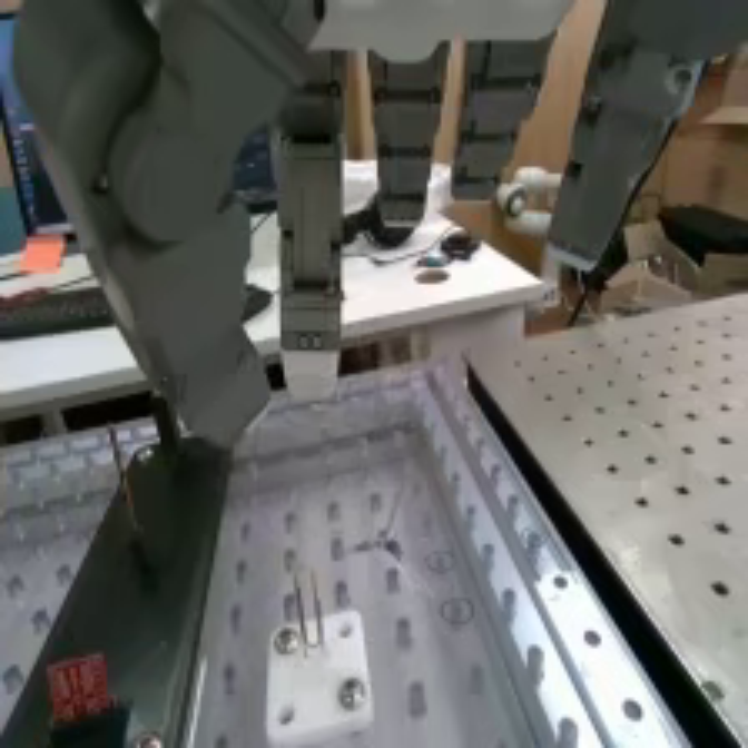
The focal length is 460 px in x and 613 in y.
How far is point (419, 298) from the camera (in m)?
0.706
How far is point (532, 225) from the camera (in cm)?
246.8
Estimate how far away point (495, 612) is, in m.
0.202
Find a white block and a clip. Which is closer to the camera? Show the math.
White block: pixel (318, 682), depth ~ 17.8 cm
Clip: pixel (318, 612), depth ~ 19.9 cm
Depths: 17.8 < 19.9
Closer to the camera: white block
